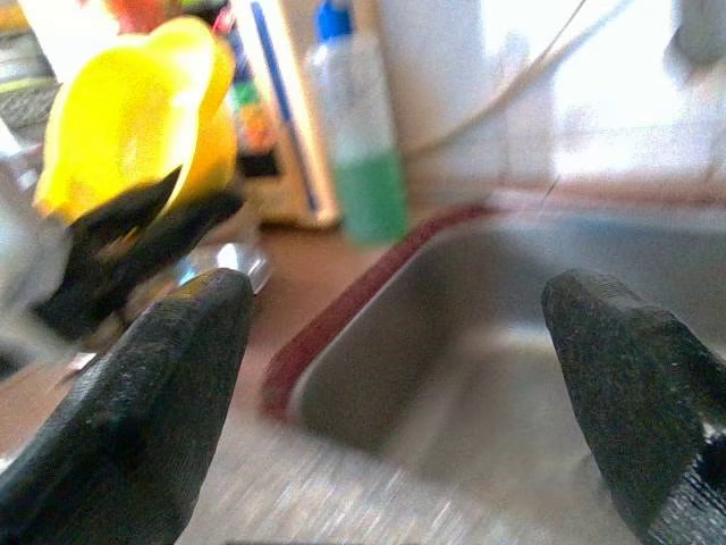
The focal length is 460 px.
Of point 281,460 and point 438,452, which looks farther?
point 438,452

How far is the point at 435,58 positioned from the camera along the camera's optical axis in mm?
503

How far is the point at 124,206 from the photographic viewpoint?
9.53 inches

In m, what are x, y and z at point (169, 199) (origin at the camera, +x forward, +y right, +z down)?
(0.238, -0.102, -0.035)

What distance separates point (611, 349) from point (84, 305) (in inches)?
8.66

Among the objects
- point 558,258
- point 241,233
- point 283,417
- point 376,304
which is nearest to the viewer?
point 283,417

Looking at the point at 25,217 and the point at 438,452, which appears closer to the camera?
the point at 25,217

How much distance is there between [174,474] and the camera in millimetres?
65

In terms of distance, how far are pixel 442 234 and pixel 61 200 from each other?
1.051 ft

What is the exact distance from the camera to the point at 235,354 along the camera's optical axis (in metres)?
0.088

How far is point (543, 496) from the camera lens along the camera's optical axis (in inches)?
13.67

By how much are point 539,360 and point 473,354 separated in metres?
0.066

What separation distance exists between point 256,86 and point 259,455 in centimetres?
33.7

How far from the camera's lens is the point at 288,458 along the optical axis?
190mm

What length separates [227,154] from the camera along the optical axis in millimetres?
255

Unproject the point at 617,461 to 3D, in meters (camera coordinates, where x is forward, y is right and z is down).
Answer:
(0.074, 0.041, 0.032)

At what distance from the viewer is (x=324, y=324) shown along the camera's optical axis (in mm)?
333

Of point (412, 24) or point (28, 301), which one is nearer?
point (28, 301)

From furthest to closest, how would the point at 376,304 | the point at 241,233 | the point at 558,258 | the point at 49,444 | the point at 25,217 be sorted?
the point at 241,233 > the point at 558,258 > the point at 376,304 > the point at 25,217 > the point at 49,444

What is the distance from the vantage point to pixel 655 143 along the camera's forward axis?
432 millimetres

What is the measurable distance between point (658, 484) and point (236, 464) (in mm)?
170

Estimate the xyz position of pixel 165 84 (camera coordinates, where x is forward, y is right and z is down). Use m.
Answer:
(0.277, -0.122, -0.111)

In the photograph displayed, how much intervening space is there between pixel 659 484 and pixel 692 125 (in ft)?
1.505
